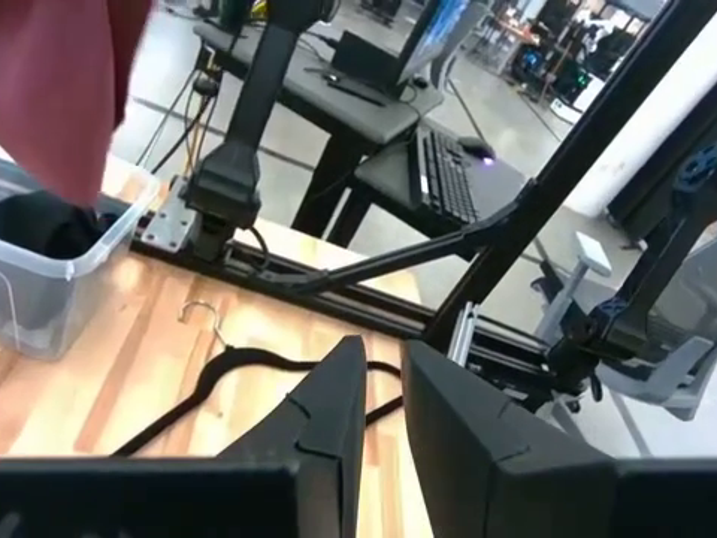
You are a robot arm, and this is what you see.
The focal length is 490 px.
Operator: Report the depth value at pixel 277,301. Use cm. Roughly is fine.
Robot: 70cm.
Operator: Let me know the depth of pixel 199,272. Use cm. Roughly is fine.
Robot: Close to 67cm.
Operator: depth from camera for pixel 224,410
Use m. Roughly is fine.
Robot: It's 0.53m away.
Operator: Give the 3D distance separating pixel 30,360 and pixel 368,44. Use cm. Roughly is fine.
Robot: ~98cm
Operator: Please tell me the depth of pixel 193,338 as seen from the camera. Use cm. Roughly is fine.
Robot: Maybe 59cm.
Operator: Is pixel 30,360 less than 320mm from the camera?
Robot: No.
